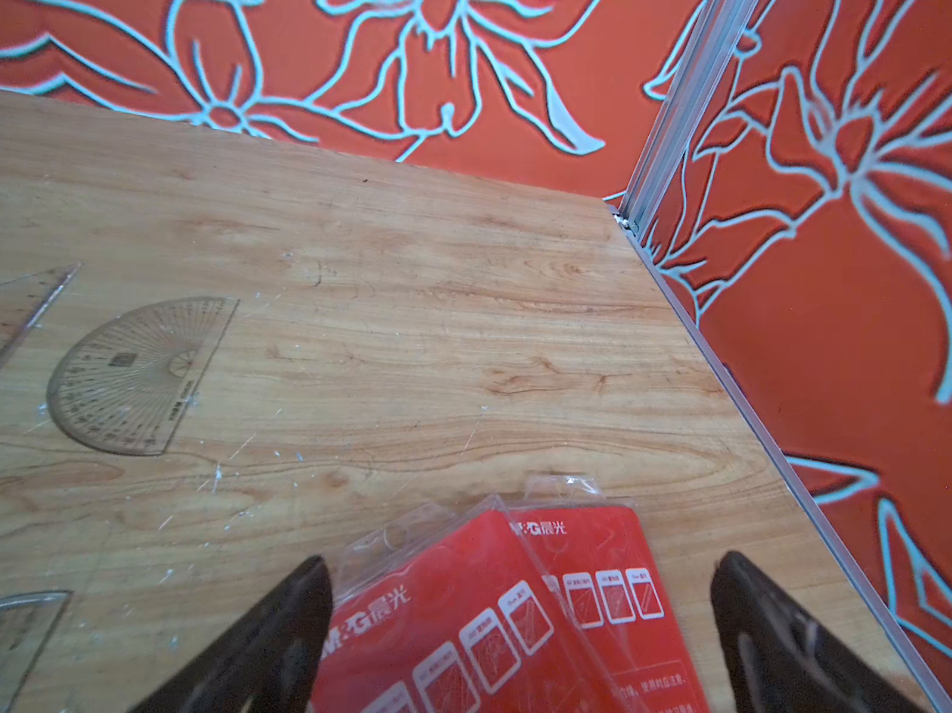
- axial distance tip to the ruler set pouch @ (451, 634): 19 mm
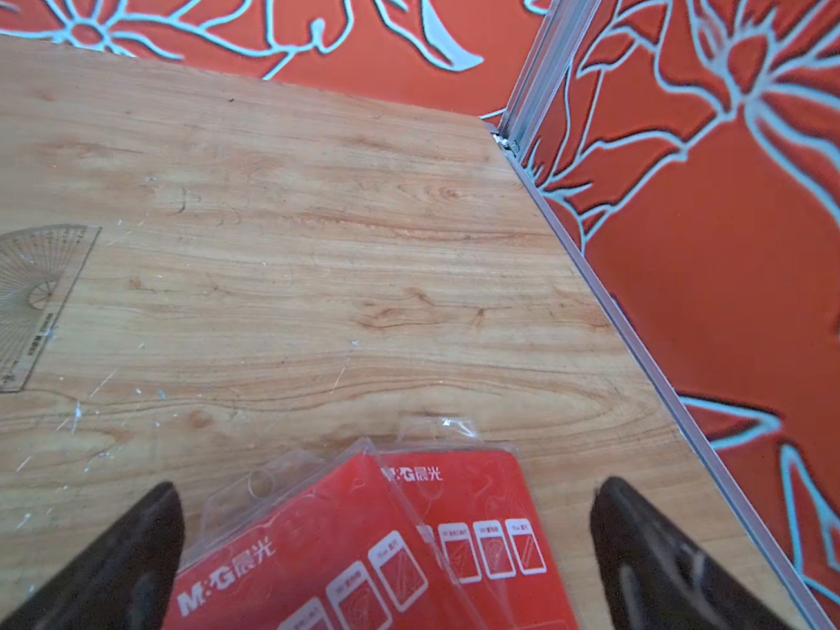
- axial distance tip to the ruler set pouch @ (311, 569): 22 mm
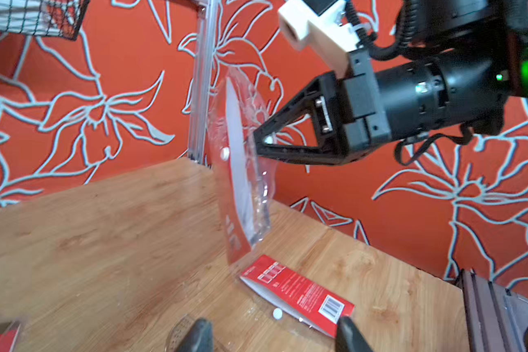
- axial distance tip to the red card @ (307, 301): 208 mm
